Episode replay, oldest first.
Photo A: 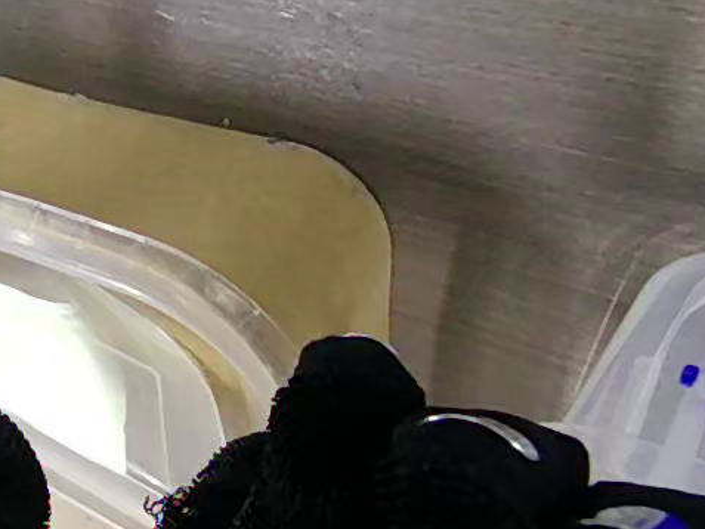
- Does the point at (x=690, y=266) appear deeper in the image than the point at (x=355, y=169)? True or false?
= False.
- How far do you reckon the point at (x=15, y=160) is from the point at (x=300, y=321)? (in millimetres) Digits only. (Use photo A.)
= 80
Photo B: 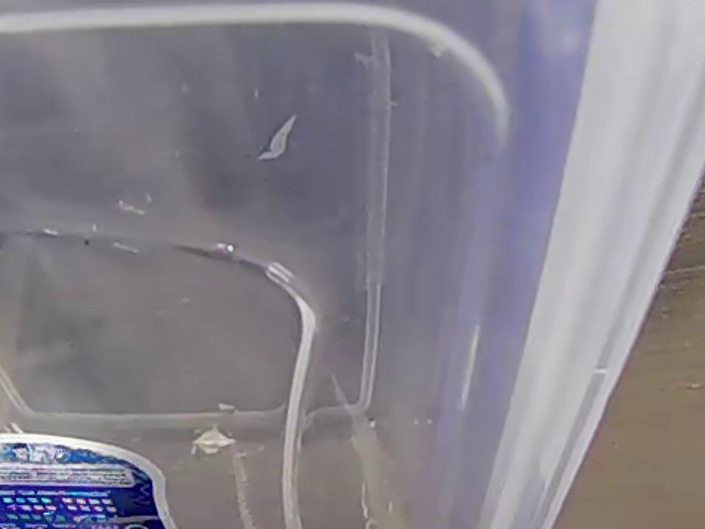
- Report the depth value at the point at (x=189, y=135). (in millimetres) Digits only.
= 119
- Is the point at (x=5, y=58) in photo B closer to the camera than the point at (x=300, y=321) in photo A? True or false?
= True.
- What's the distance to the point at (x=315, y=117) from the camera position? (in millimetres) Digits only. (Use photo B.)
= 119
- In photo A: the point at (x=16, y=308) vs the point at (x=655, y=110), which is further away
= point at (x=16, y=308)
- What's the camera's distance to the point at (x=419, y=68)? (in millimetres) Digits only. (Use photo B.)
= 116
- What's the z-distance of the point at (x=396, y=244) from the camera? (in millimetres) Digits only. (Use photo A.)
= 194
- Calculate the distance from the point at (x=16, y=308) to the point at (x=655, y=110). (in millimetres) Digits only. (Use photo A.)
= 138
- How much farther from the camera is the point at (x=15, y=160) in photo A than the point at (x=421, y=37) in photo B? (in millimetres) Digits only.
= 67
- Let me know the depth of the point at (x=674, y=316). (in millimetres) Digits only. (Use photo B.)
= 196
